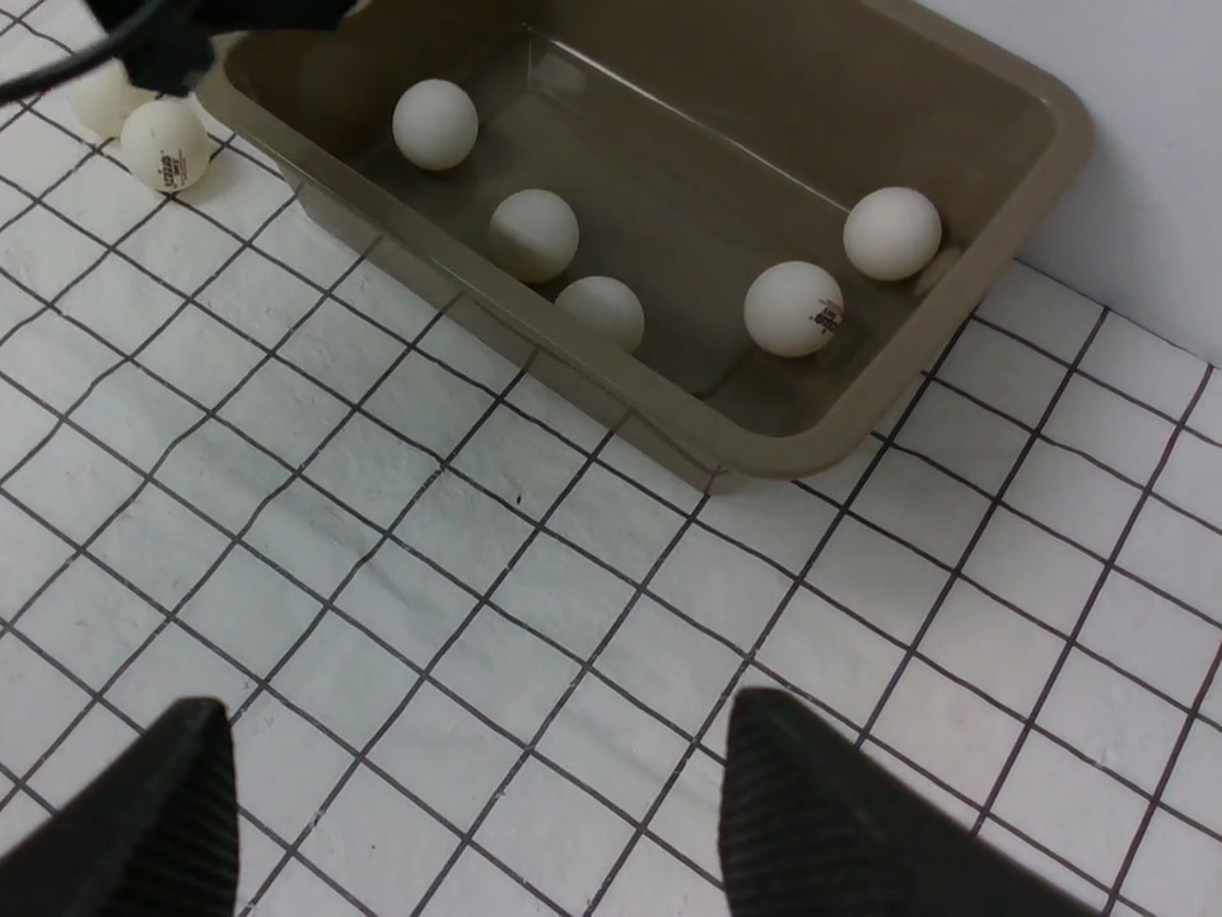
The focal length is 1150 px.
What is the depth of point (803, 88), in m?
0.521
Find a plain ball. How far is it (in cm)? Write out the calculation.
Pixel: (895, 227)
Endpoints: (860, 201), (924, 265)
Size in the image = sqrt((924 - 860)^2 + (265 - 201)^2) = 91 px
True size ≈ 3.9 cm
Distance from the camera = focal length * true size / size in the image = 1150 * 3.9 / 91 = 49.3 cm
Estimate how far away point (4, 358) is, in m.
0.505
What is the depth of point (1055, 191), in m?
0.436
